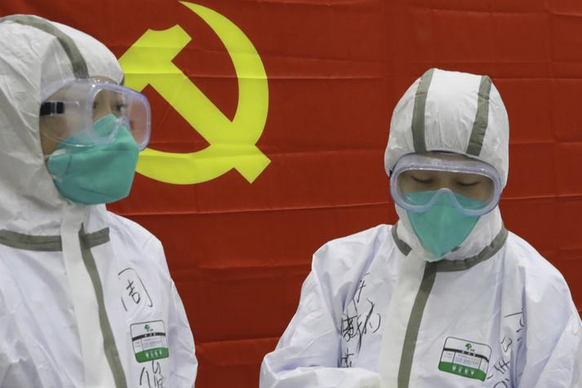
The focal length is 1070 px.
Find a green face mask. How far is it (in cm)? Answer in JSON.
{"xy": [96, 166], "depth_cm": 138.1}
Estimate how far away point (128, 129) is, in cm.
144.0
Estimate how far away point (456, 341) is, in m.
1.525
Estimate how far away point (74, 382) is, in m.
1.342
